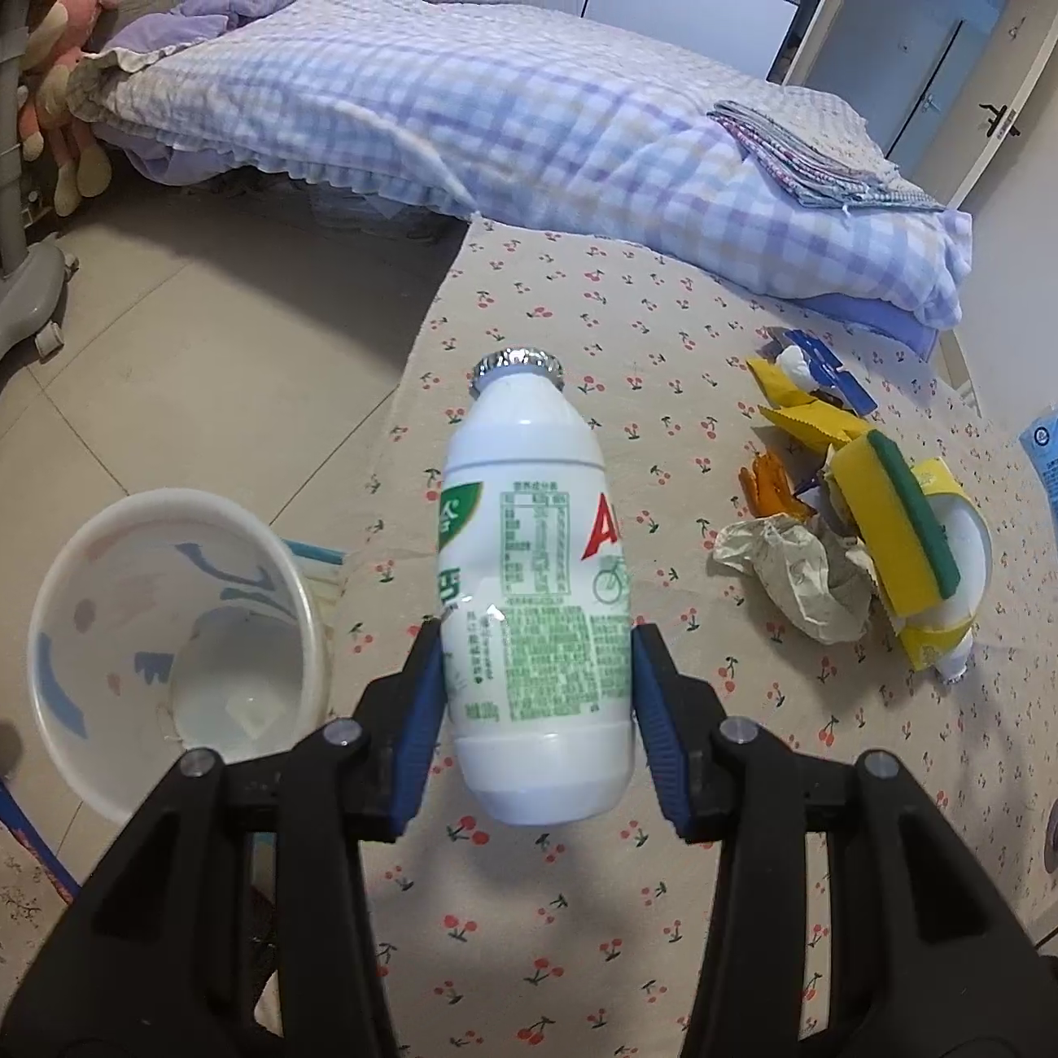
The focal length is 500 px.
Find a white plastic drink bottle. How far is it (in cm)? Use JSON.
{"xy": [531, 570], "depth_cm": 10.6}
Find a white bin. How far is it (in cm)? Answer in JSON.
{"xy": [177, 636], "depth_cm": 31.9}
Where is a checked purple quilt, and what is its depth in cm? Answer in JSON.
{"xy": [559, 139], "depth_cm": 40.6}
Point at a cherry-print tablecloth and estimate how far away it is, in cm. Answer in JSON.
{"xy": [640, 343], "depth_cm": 33.1}
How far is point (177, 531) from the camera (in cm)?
24.5
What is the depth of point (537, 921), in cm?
15.9
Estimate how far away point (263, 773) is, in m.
0.07
